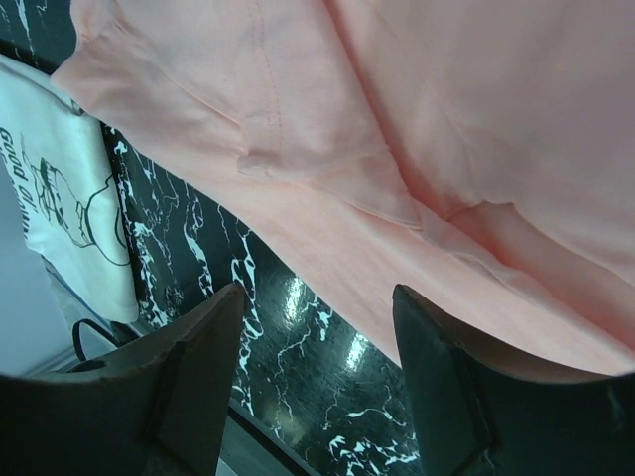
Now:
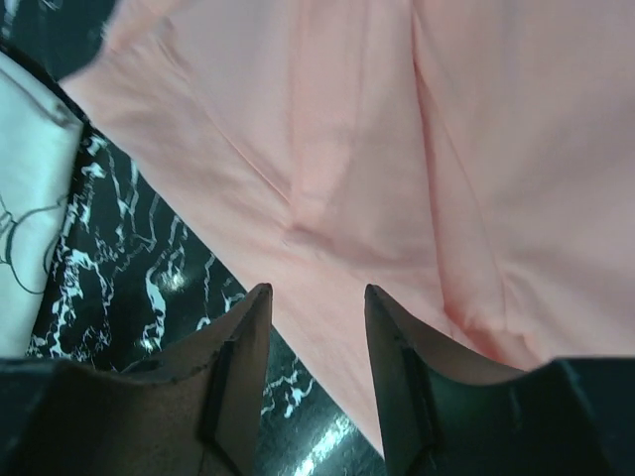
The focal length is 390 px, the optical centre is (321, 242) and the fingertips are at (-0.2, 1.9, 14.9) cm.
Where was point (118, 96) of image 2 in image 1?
[96, 79]
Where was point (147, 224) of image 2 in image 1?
[168, 184]
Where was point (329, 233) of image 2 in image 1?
[276, 147]
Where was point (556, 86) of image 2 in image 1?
out of view
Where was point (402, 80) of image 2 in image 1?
out of view
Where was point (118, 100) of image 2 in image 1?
[97, 82]
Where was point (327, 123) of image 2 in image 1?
[241, 28]
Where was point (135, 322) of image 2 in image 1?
[192, 275]
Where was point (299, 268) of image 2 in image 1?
[273, 191]
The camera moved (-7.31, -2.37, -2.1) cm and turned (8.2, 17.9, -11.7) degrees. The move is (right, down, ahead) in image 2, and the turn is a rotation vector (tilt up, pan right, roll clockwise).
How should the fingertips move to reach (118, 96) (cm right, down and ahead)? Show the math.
Same point in image 1: (96, 79)
Lens distortion: small
Without the rotation = (96, 79) rotated by (-8.2, -17.9, 11.7) degrees = (-39, 46)
Parallax in x = -39 − 118 = -157 px
Pixels from centre = -39 − 321 = -360 px
Depth = (focal length × move right − pixels from centre × move ahead) ÷ parallax = (390 × (-7.31) − (-360) × (-2.1)) ÷ (-157) = (-2850.9 − 756) ÷ (-157) = -3606.9 ÷ (-157) = 23.0 cm
Right of the camera ≈ -12.1 cm
Down from the camera ≈ -8.7 cm
From the fingertips = (right, down, depth) − fingertips = (-12.1, -8.7, 23.0) − (-0.2, 1.9, 14.9) = (-11.9, -10.6, 8.1) cm
Between the fingers? no
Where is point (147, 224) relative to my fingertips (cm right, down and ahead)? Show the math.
Same point in image 1: (168, 184)
Lens distortion: small
Without the rotation = (168, 184) rotated by (-8.2, -17.9, 11.7) degrees = (20, 186)
Parallax in x = 20 − 147 = -127 px
Pixels from centre = 20 − 321 = -301 px
Depth = (focal length × move right − pixels from centre × move ahead) ÷ parallax = (390 × (-7.31) − (-301) × (-2.1)) ÷ (-127) = (-2850.9 − 632.1) ÷ (-127) = -3483 ÷ (-127) = 27.4 cm
Right of the camera = (x − centre x) × depth ÷ focal length = (147 − 321) × 27.4 ÷ 390 = -12.2 cm
Down from the camera = (y − centre y) × depth ÷ focal length = (224 − 242) × 27.4 ÷ 390 = -1.3 cm
From the fingertips = (right, down, depth) − fingertips = (-12.2, -1.3, 27.4) − (-0.2, 1.9, 14.9) = (-12.0, -3.2, 12.5) cm
Between the fingers? no
